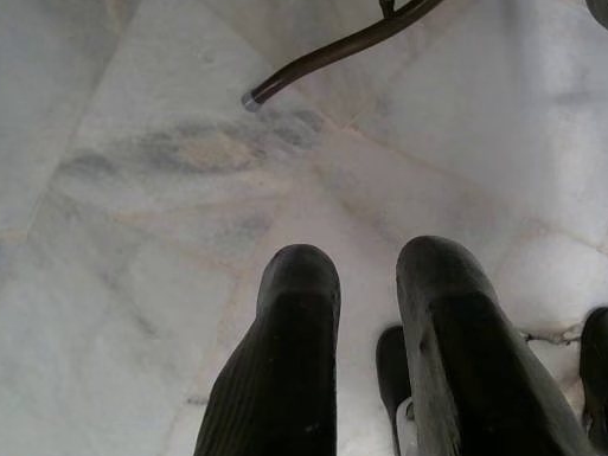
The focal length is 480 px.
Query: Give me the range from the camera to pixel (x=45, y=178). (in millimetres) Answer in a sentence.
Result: Pixel (x=45, y=178) appears at a camera distance of 737 millimetres.
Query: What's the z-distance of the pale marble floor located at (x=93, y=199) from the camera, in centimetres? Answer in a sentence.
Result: From the viewpoint of this photo, the pale marble floor located at (x=93, y=199) is 72.1 centimetres away.
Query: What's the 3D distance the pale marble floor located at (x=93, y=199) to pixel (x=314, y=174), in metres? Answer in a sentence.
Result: In the real scene, the pale marble floor located at (x=93, y=199) and pixel (x=314, y=174) are separated by 0.327 metres, point to point.
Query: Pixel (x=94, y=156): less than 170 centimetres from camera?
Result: Yes
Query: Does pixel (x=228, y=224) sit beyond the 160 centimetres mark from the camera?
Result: No
